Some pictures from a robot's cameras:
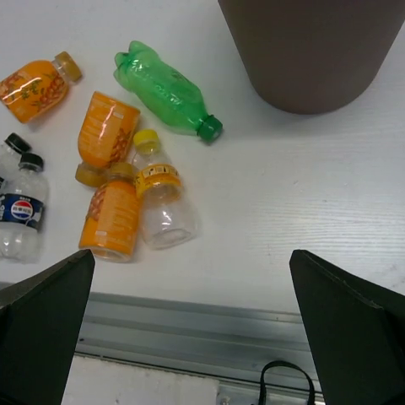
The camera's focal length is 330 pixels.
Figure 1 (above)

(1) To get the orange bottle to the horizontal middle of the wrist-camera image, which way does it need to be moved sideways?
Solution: right
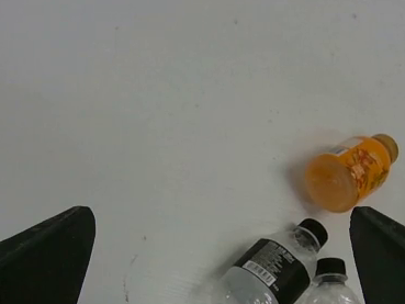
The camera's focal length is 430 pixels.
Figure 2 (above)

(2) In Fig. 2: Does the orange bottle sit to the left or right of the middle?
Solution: right
